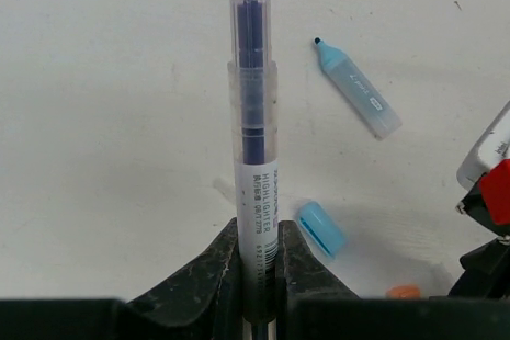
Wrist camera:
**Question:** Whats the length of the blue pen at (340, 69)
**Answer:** 103 mm

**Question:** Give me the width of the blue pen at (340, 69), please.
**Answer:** 23 mm

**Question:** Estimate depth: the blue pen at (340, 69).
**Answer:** 359 mm

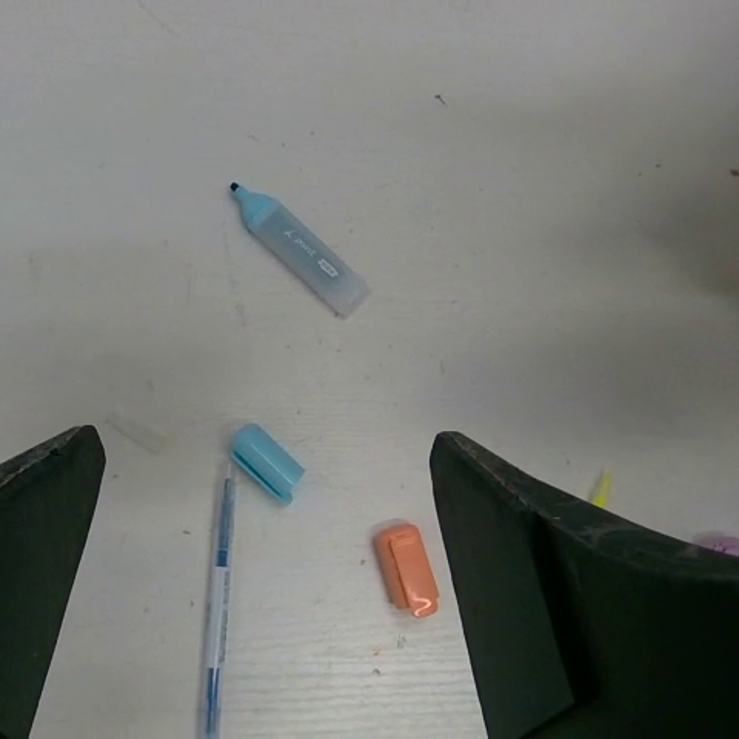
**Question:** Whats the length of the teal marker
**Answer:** 102 mm

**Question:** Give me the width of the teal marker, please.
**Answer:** 24 mm

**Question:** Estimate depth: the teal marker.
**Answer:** 346 mm

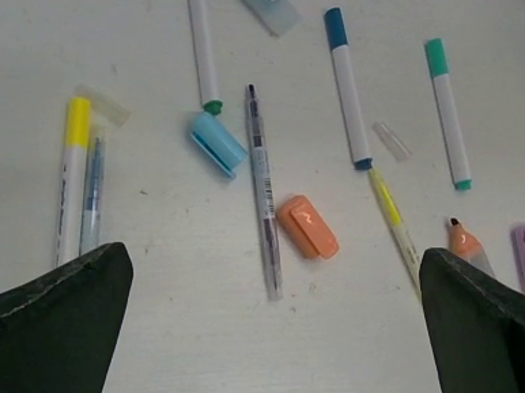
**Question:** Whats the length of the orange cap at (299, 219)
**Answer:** 46 mm

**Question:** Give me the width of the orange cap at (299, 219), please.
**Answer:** 24 mm

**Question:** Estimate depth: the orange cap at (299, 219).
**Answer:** 348 mm

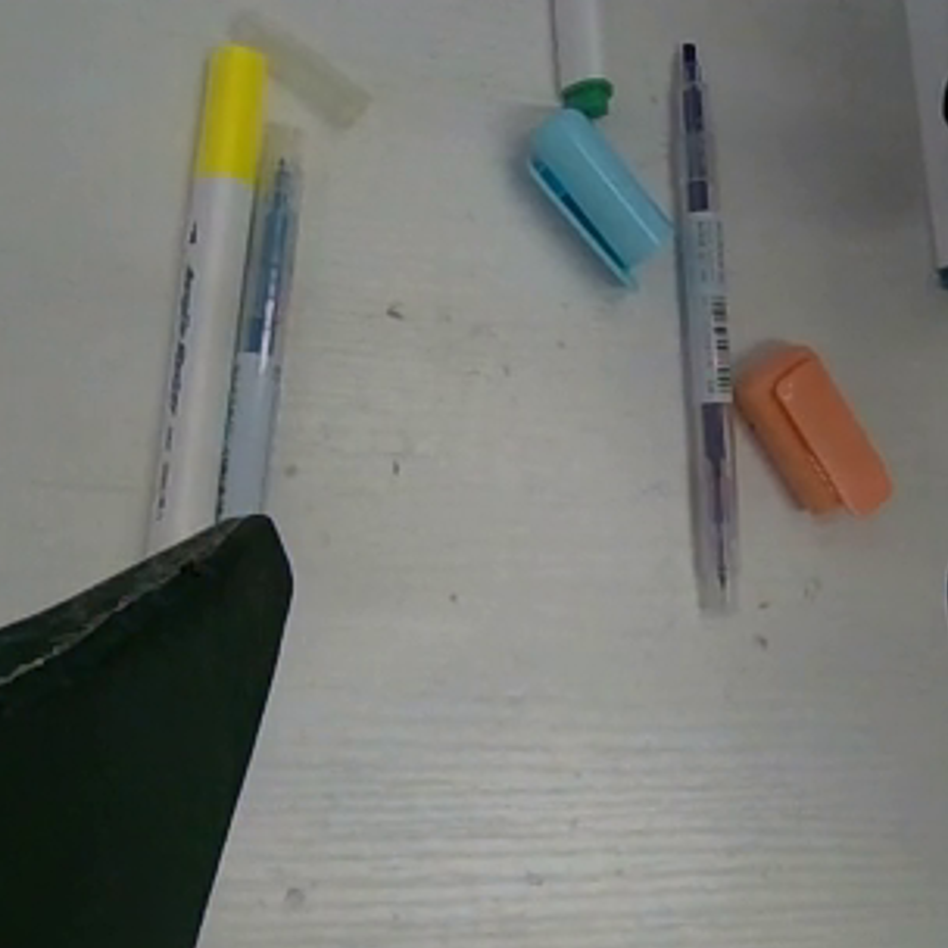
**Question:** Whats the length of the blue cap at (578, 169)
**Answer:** 38 mm

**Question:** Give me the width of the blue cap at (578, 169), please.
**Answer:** 19 mm

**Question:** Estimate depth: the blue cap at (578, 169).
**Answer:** 286 mm

